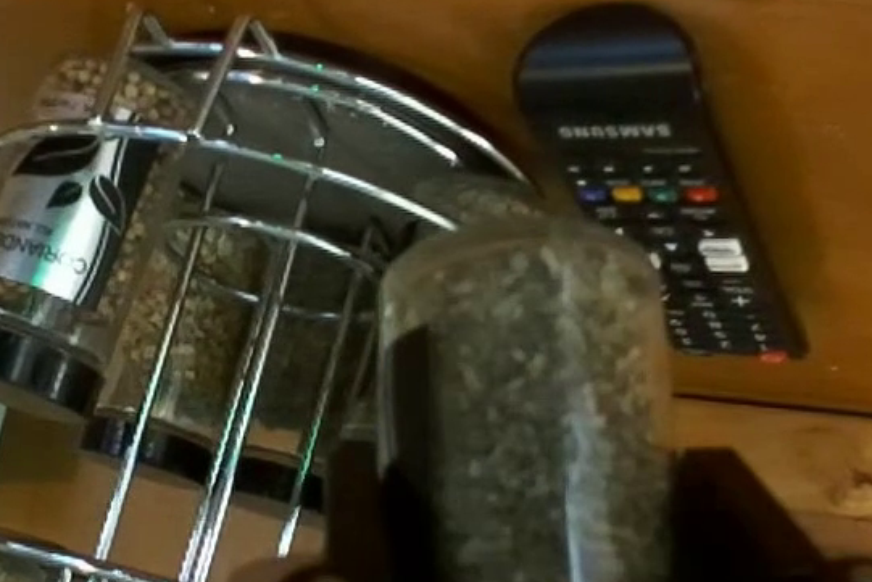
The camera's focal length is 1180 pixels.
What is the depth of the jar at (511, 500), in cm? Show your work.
Actual span ≈ 3.2 cm
Endpoints: (425, 507), (666, 489)
Span in the image = sqrt((666 - 425)^2 + (507 - 489)^2) = 242 px
Depth = focal length * actual span / span in the image = 1180 * 3.2 / 242 = 15.6 cm
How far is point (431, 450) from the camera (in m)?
0.16
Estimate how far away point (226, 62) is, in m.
0.28
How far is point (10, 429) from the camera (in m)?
0.65
